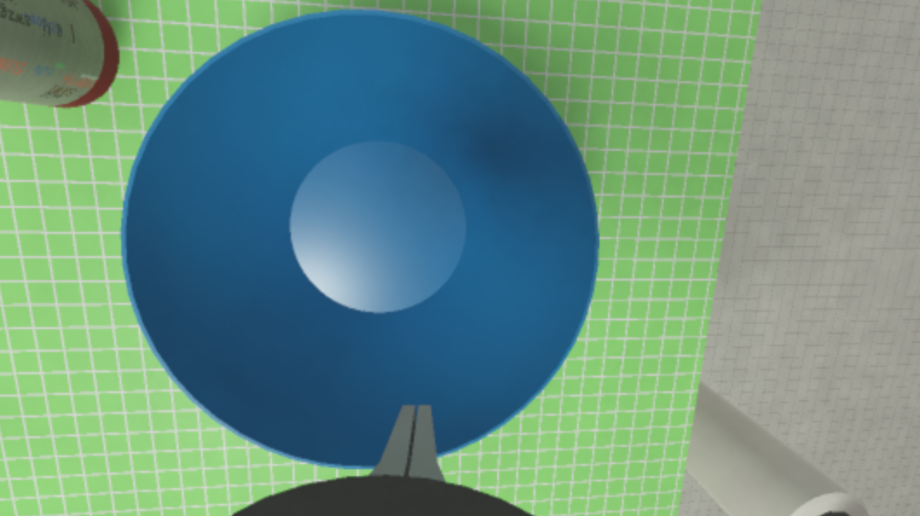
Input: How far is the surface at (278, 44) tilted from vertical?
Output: 14°
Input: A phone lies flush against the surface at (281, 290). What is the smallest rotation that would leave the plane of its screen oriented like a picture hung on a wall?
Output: 34°
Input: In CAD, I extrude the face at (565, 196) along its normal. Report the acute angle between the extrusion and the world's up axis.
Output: 70°
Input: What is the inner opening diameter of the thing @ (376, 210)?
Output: 21 centimeters
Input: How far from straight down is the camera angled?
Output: 15°
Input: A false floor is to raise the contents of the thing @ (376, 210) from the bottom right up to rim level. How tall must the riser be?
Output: 9 centimeters
